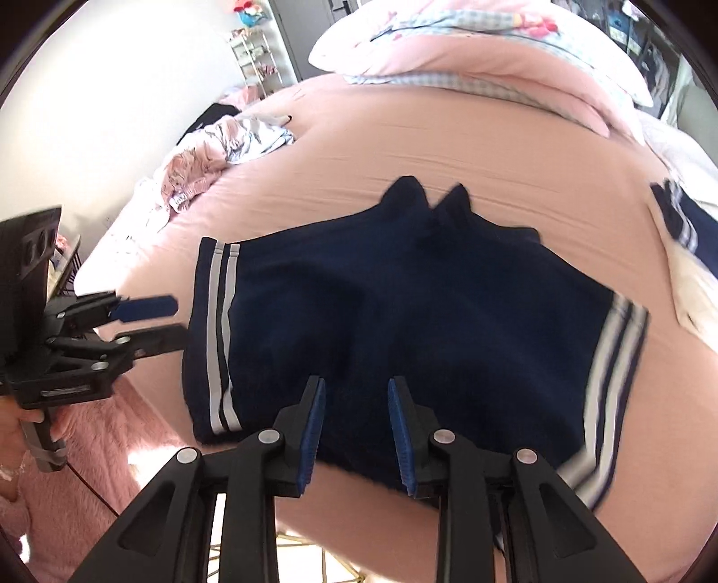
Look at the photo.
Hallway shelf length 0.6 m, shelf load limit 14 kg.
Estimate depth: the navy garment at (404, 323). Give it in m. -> 0.204
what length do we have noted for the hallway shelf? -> The hallway shelf is noted as 0.6 m long.
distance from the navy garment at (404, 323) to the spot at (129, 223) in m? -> 0.684
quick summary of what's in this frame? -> A dark navy garment with pale stripes is spread out on a pink-sheeted bed, with open gripper jaws in the foreground and a second handheld gripper at the left.
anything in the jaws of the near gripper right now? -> Nothing, jaws look open.
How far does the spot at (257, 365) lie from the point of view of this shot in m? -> 0.217
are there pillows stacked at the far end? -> Yes, there's a stack of pillows at the far end.
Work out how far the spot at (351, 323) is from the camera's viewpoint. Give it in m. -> 0.219
